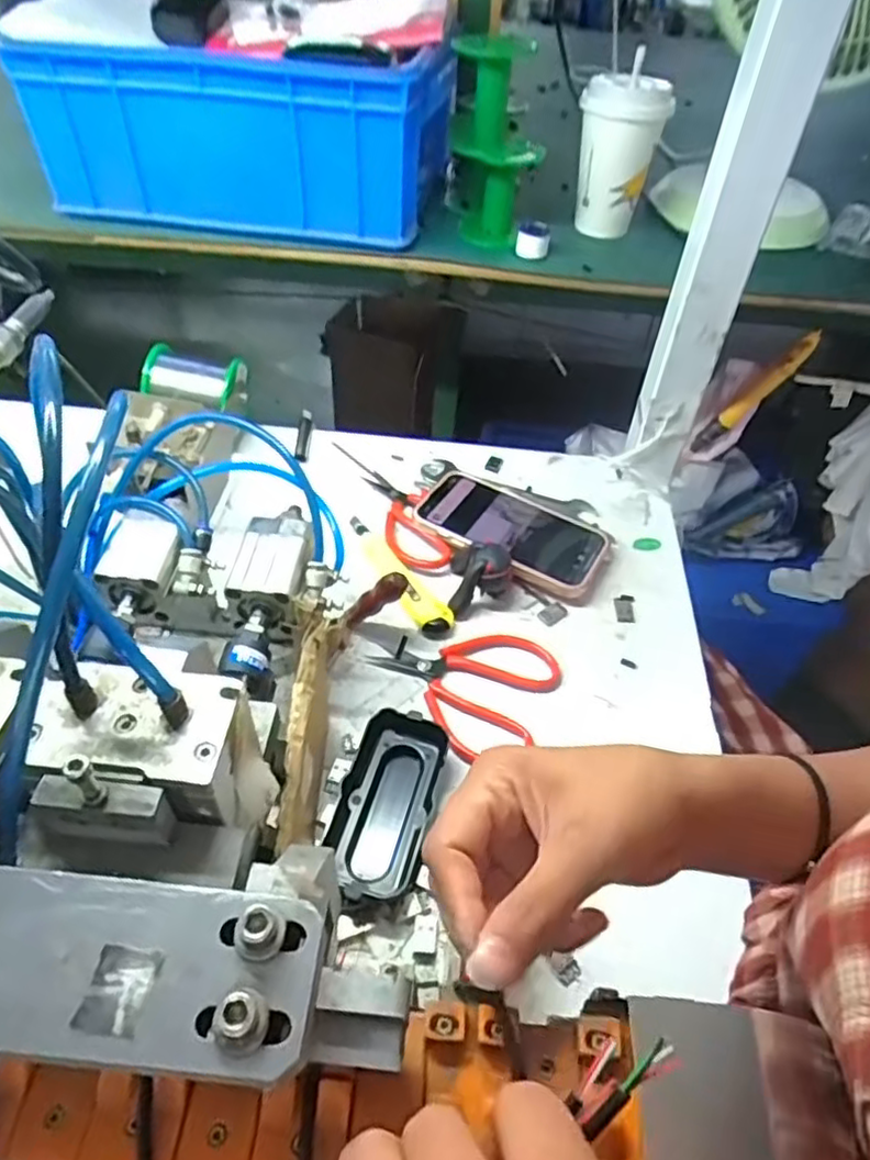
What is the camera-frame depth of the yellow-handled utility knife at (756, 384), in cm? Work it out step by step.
Opposite edges: (690, 451), (821, 330)
Actual span across the view ≈ 21.0 cm
Apparent span = sqrt((821 - 690)^2 + (451 - 330)^2) = 178 px
Focal length ≈ 710 px
Distance = focal length * actual span / apparent span = 710 * 21.0 / 178 = 83.8 cm
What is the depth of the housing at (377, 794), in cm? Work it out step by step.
Opposite edges: (415, 718), (356, 902)
Actual span across the view ≈ 11.3 cm
Apparent span = sqrt((415 - 356)^2 + (902 - 718)^2) = 193 px
Distance = focal length * actual span / apparent span = 710 * 11.3 / 193 = 41.6 cm
